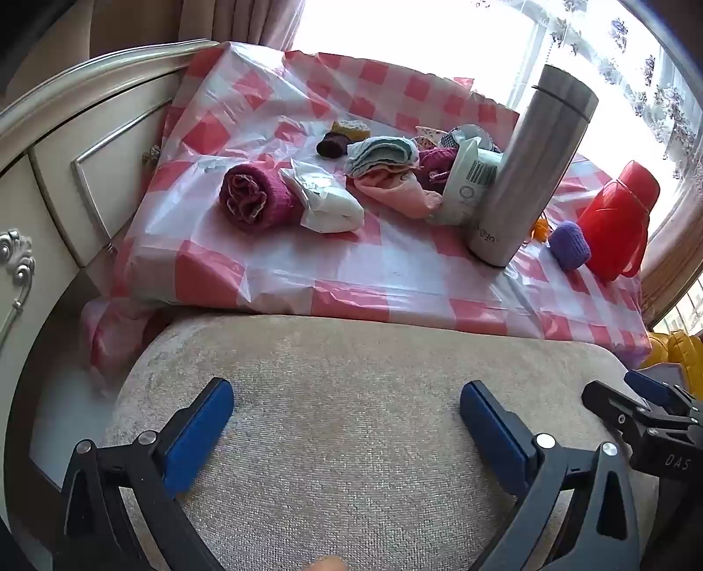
Estimate the true distance between the rolled magenta cloth seen at (255, 198) and the purple knit roll seen at (569, 245). Give it in millimeters. about 396 mm
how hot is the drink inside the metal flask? can't tell from a photo
How far off is the rolled magenta cloth seen at (255, 198) from whoever took this picture? Give it in millimeters. about 200 mm
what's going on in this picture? a gripper with blue pads is over a beige padded seat, facing a surface with a red and white checked cover that holds rolled cloths, white packets, a metal flask and a red container by a bright window.
depth from camera for pixel (169, 244)
Give it in millimeters. about 175 mm
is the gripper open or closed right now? it's open
Depth check: which is nearer the camera, the purple knit roll seen at (569, 245) or the beige stool seen at (352, 374)? the beige stool
